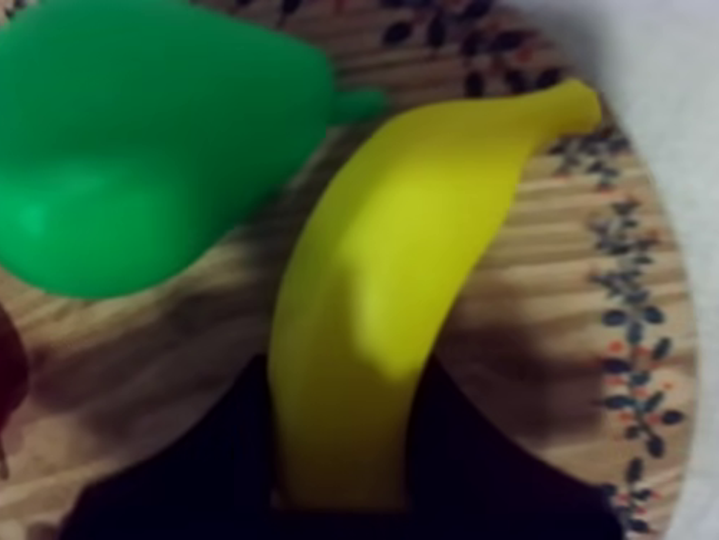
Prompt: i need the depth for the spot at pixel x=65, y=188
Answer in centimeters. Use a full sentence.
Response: The spot at pixel x=65, y=188 sits 8.2 centimeters from the camera.

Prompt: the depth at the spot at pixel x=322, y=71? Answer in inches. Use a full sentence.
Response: From the lens, the spot at pixel x=322, y=71 is about 4.2 inches away.

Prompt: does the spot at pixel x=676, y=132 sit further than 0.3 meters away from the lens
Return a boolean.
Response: false

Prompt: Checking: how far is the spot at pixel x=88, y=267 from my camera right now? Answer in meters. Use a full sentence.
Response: The spot at pixel x=88, y=267 is at a depth of 0.094 meters.

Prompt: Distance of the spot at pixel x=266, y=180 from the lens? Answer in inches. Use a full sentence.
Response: From the viewpoint of this photo, the spot at pixel x=266, y=180 is 4.2 inches away.

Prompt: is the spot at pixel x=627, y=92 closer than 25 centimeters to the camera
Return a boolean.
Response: true

